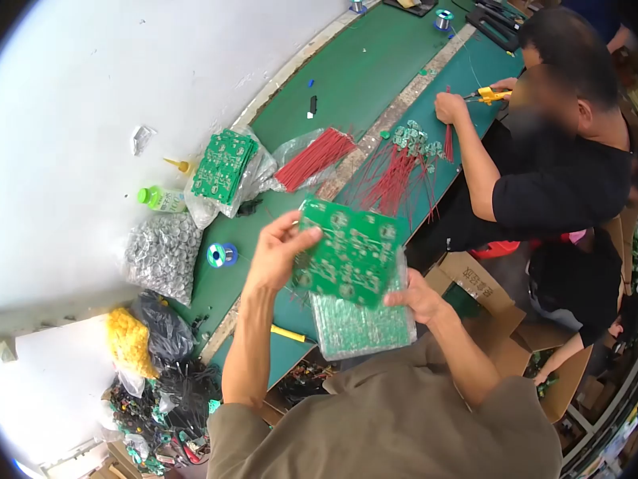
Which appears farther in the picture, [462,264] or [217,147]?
[462,264]

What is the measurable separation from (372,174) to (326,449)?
1.810 ft

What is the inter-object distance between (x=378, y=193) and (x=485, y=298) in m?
0.90

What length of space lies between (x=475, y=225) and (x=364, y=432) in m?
0.60

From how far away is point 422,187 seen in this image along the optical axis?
541 millimetres

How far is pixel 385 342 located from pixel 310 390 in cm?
98.1

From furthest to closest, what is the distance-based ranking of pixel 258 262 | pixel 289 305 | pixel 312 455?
pixel 289 305
pixel 258 262
pixel 312 455

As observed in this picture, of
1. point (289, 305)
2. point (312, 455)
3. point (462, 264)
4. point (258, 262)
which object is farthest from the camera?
point (462, 264)

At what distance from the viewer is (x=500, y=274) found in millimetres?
1135

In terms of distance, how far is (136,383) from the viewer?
665mm

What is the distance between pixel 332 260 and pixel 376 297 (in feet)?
0.31

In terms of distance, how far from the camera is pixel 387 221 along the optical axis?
1.053 feet

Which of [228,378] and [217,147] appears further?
[217,147]

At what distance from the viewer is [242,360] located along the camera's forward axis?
326 millimetres

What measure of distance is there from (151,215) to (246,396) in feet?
1.86

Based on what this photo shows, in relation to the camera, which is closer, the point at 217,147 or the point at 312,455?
the point at 312,455

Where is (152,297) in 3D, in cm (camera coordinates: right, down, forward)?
(-58.8, 20.1, 70.0)

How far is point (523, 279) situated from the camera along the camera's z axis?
104.8cm

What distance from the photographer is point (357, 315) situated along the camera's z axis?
0.38 m

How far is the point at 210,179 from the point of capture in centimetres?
55.8

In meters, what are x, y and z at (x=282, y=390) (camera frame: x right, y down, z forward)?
(-0.201, 0.803, 1.120)

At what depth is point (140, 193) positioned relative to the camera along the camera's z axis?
0.51 metres

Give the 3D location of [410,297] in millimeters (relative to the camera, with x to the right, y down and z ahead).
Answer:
(136, 86, 341)
